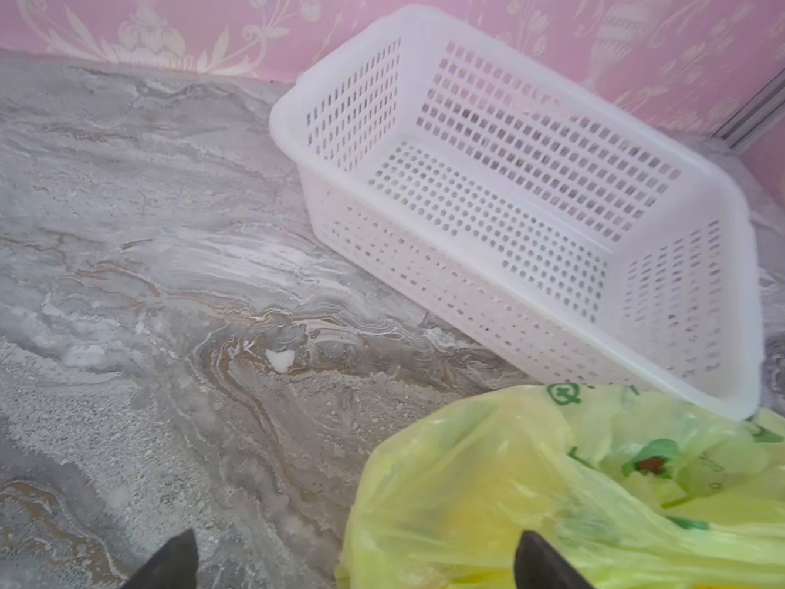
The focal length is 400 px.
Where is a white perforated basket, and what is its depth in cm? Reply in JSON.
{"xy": [515, 204], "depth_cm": 43.2}
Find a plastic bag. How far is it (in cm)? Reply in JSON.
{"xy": [745, 536], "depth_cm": 14.7}
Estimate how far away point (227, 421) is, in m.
0.266
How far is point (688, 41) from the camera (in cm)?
52.1
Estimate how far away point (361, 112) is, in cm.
36.0
